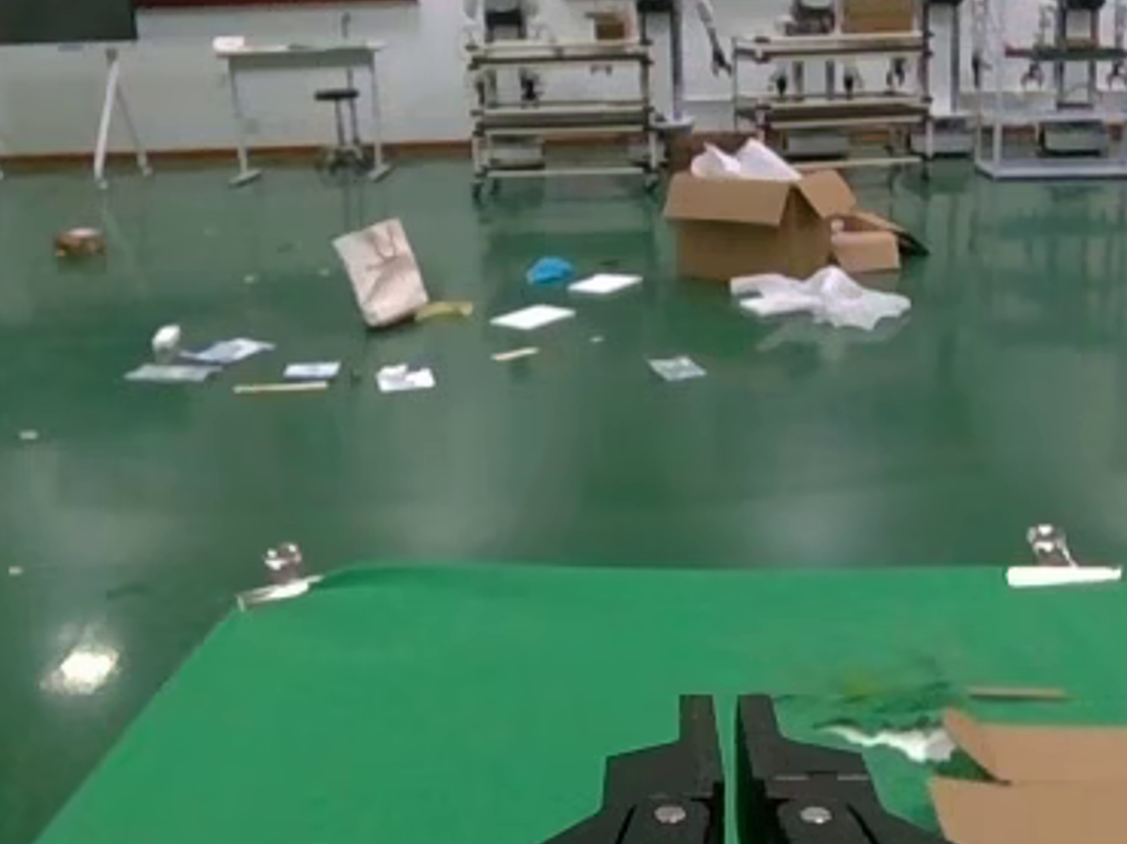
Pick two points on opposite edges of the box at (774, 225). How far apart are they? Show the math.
Real span ~ 57.5 cm
Edge pixels: (674, 227), (830, 224)
Span in the image = sqrt((830 - 674)**2 + (227 - 224)**2) = 156 px
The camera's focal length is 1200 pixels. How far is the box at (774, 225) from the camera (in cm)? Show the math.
Depth = focal length * real span / span in the image = 1200 * 57.5 / 156 = 442.3 cm
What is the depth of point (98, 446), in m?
3.05
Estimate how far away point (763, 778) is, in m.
0.14
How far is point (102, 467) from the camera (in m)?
2.92
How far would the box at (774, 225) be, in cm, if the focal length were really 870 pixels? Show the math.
Depth = focal length * real span / span in the image = 870 * 57.5 / 156 = 320.7 cm
